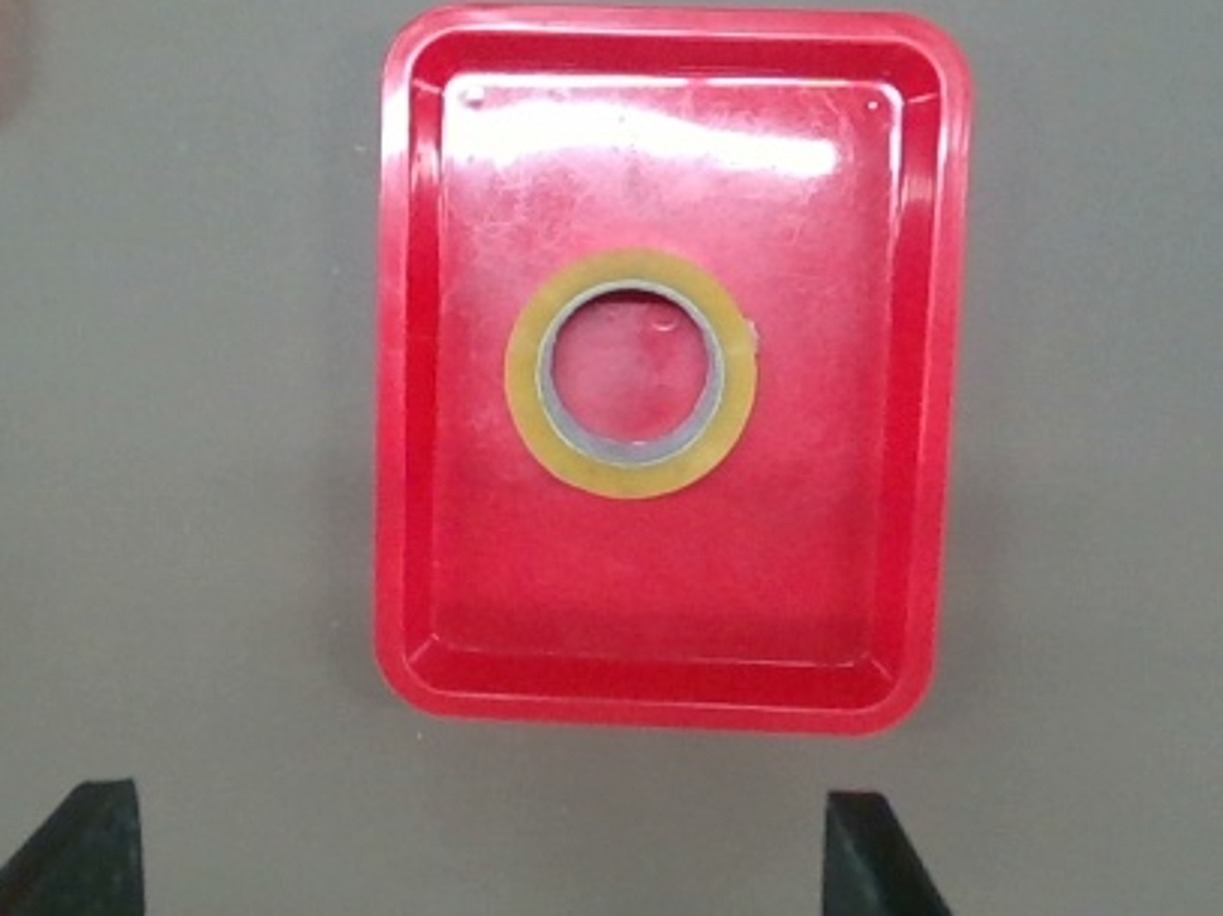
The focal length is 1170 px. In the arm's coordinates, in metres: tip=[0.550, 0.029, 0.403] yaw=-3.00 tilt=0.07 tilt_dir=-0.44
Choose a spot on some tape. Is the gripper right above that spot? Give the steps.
Tape: pixel (593, 464)
Where the gripper would land: (586, 458)
Error right in the picture ≈ 0.003 m
Error up in the picture ≈ -0.002 m
Picture right, in the arm's axes = (cos(yaw), sin(yaw)) = (cos(-3.00), sin(-3.00)) = (-0.990, -0.141)
Picture up, in the arm's axes = (-sin(yaw), cos(yaw)) = (0.141, -0.990)
Move = error right * picture right + error up * picture up = 0.003 * (-0.990, -0.141) + (-0.002) * (0.141, -0.990) = (-0.003, 0.002) m
Goal = tip + move = (0.550, 0.029) + (-0.003, 0.002) = (0.547, 0.031) m
Distance to move = sqrt((-0.003)^2 + 0.002^2) = 0.004 m
Lined up (within 0.02 m)? 0.004 < 0.02, so yes
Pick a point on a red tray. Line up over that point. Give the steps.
Red tray: pixel (779, 151)
Where the gripper would land: (586, 458)
Error right in the picture ≈ 0.092 m
Error up in the picture ≈ 0.142 m
Picture right, in the arm's axes = (cos(yaw), sin(yaw)) = (cos(-3.00), sin(-3.00)) = (-0.990, -0.141)
Picture up, in the arm's axes = (-sin(yaw), cos(yaw)) = (0.141, -0.990)
Move = error right * picture right + error up * picture up = 0.092 * (-0.990, -0.141) + 0.142 * (0.141, -0.990) = (-0.071, -0.154) m
Goal = tip + move = (0.550, 0.029) + (-0.071, -0.154) = (0.479, -0.125) m
Distance to move = sqrt((-0.071)^2 + (-0.154)^2) = 0.170 m
Lined up to begin with (within 0.02 m)? 0.170 >= 0.02, so no
